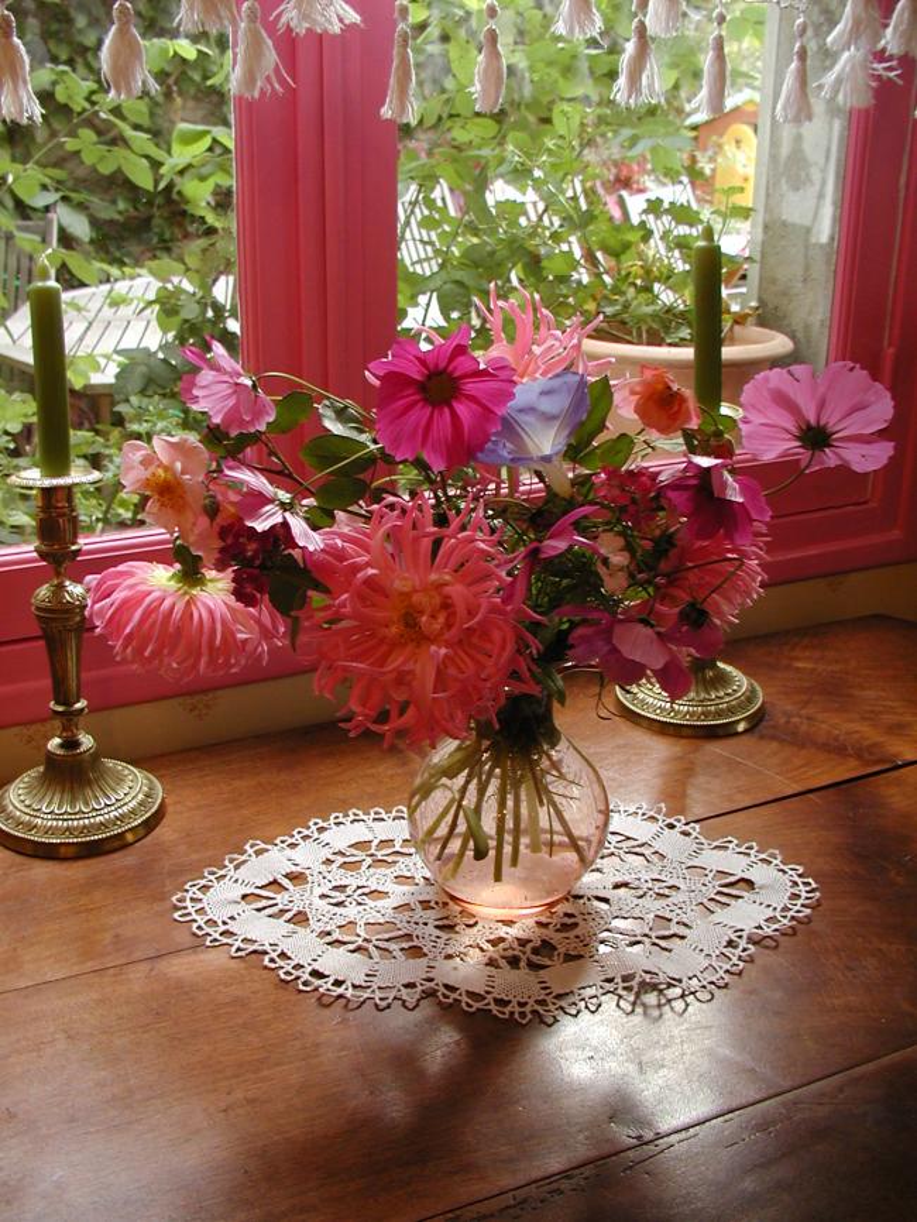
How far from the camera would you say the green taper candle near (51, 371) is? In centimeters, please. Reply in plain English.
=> From the lens, the green taper candle near (51, 371) is about 133.9 cm away.
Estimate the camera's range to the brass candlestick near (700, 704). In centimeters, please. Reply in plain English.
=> The camera is separated from the brass candlestick near (700, 704) by 159.4 cm.
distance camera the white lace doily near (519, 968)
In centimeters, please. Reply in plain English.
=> The white lace doily near (519, 968) has a depth from the camera of 127.4 cm.
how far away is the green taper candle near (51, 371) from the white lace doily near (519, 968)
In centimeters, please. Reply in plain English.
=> The distance separating the white lace doily near (519, 968) and the green taper candle near (51, 371) is roughly 45.3 cm.
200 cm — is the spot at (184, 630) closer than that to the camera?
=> Yes
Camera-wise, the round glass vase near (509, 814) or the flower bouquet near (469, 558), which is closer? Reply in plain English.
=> Between the flower bouquet near (469, 558) and the round glass vase near (509, 814), the nearer to the camera turns out to be the flower bouquet.
